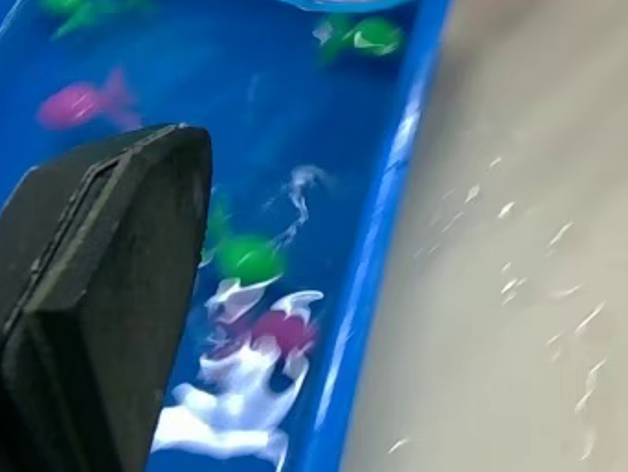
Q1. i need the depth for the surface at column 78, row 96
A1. about 0.304 m

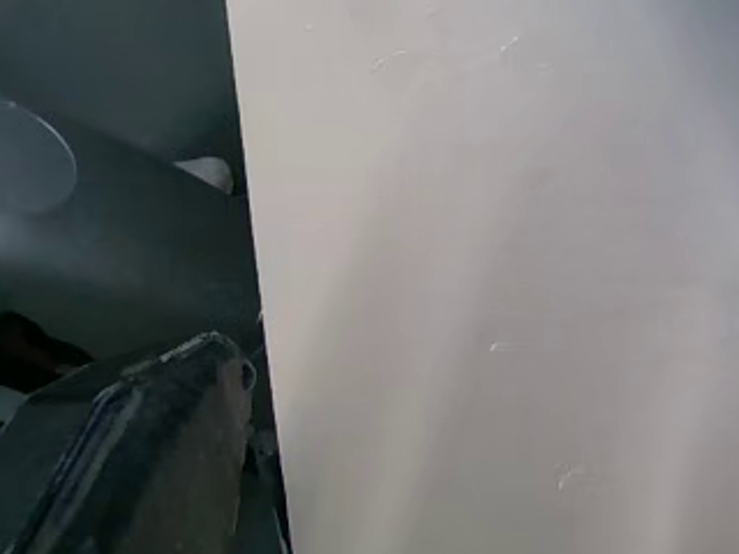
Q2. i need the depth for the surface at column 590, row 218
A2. about 0.204 m

